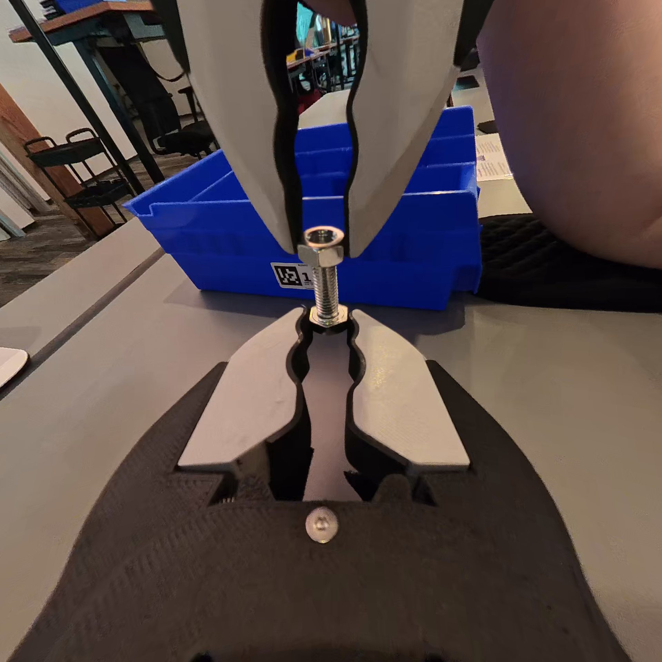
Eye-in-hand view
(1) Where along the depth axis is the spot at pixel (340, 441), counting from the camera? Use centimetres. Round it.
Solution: 17
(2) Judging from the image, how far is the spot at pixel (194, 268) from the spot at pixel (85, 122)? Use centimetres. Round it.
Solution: 573
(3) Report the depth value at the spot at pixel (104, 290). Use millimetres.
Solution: 357
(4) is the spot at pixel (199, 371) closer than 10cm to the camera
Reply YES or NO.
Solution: NO
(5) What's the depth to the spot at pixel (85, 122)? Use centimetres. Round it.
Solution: 393
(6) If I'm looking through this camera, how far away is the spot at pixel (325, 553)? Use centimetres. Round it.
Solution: 5
